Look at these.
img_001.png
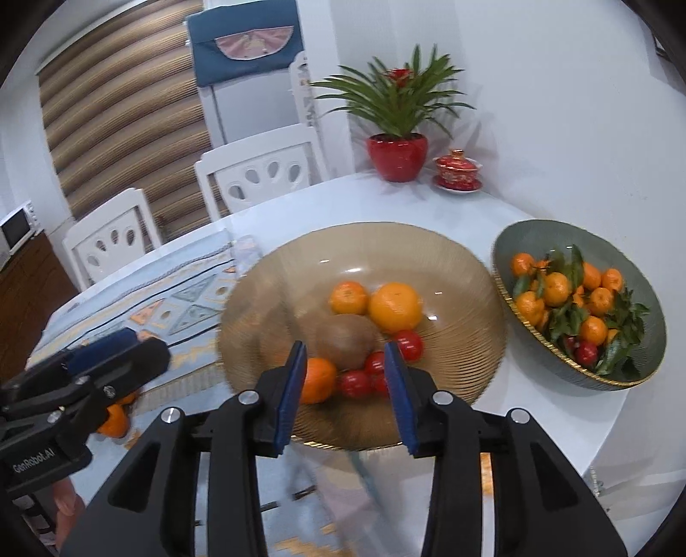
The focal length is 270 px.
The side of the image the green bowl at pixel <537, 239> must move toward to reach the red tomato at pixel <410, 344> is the left.
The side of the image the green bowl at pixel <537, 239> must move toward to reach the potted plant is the left.
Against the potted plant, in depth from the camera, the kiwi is closer.
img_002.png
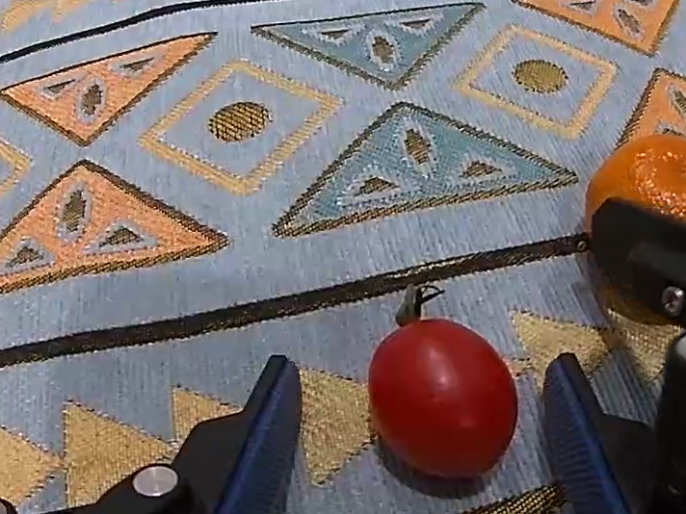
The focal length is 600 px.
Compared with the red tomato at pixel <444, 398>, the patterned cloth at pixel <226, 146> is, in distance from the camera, farther.
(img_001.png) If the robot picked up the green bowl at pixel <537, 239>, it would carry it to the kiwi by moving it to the left in the frame.
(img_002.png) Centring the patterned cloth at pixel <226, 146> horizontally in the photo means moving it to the right.
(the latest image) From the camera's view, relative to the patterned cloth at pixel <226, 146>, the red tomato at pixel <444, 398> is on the right.
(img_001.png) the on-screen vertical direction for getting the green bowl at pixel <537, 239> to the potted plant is up
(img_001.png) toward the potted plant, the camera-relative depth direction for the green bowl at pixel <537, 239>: farther
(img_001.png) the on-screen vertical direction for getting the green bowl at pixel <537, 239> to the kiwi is down
